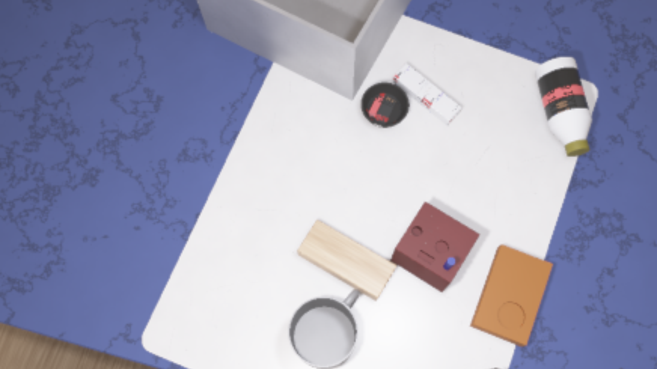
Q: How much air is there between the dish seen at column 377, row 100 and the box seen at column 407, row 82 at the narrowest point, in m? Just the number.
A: 0.01
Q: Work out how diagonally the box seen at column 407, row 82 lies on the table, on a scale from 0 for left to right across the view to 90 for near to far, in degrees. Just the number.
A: 42
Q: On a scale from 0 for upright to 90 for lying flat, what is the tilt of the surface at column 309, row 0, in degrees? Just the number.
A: 90
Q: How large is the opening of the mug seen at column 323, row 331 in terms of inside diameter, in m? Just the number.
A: 0.08
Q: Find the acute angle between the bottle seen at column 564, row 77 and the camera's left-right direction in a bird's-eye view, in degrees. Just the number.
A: 81
